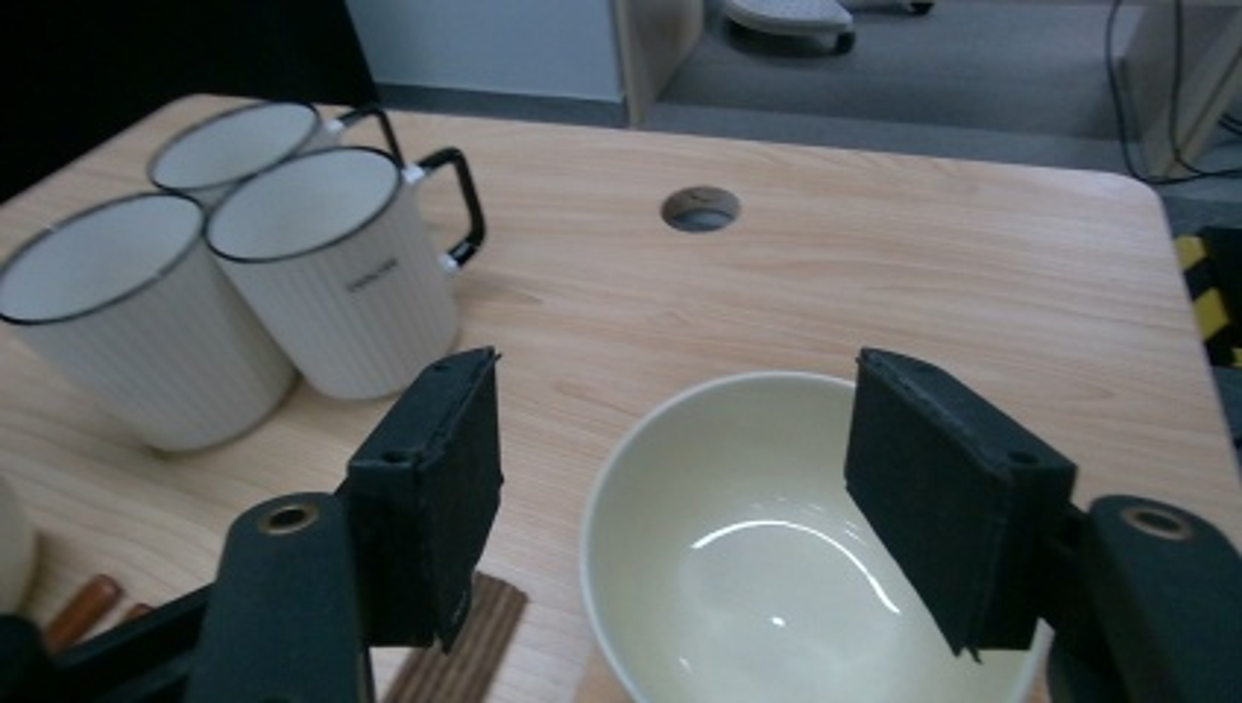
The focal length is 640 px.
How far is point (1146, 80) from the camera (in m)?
1.374
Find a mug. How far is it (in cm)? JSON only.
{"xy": [121, 303], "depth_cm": 24.4}
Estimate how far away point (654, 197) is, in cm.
41.0
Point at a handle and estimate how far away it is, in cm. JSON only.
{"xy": [464, 250], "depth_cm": 35.2}
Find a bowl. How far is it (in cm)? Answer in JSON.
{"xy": [757, 607], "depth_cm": 22.2}
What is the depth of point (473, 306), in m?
0.361
